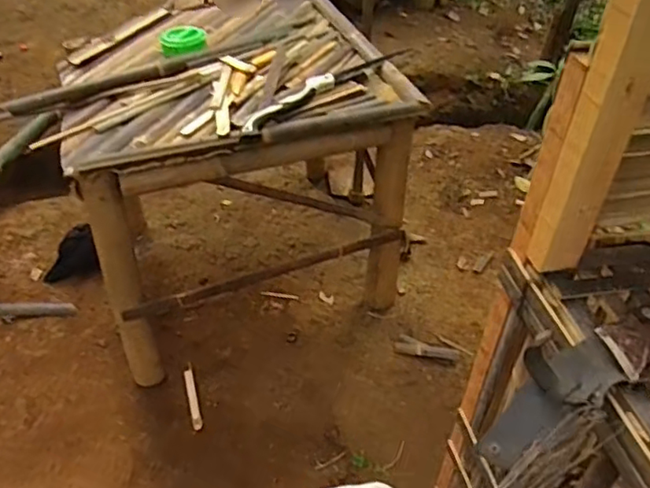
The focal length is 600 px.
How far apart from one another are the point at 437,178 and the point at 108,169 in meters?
1.50

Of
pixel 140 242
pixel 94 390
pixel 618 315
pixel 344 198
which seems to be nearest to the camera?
pixel 618 315

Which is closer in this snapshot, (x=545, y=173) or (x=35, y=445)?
(x=545, y=173)

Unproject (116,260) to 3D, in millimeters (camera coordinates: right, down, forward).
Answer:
(-475, 37, 1369)

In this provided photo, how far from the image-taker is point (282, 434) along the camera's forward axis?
1.50m

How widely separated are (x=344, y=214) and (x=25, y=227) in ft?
3.69

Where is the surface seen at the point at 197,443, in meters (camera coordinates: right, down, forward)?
(-0.318, 0.496, 1.496)

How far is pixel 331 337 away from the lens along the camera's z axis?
67.10 inches

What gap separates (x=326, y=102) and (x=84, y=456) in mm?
1038

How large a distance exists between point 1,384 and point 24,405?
0.11 metres

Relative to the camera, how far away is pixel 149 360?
1564mm

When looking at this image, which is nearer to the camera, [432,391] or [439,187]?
[432,391]

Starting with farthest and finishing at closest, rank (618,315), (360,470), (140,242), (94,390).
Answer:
(140,242) → (94,390) → (360,470) → (618,315)

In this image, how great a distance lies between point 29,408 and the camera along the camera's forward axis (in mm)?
1577

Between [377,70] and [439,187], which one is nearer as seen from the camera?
[377,70]

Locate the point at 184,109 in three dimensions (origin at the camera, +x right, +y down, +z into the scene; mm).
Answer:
(-320, -307, 1367)

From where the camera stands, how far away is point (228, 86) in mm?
1416

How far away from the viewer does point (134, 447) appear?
1483 mm

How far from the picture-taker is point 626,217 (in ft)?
2.62

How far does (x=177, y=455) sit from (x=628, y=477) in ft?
3.77

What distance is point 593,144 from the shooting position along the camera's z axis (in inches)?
23.36

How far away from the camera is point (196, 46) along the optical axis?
1630mm

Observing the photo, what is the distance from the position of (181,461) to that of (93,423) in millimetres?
260
